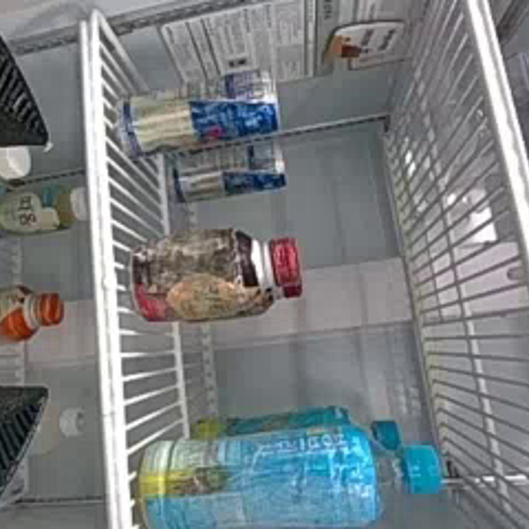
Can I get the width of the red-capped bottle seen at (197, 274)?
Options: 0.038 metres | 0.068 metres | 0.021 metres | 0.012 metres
0.068 metres
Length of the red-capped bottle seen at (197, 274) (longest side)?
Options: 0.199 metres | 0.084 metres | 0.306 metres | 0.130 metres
0.130 metres
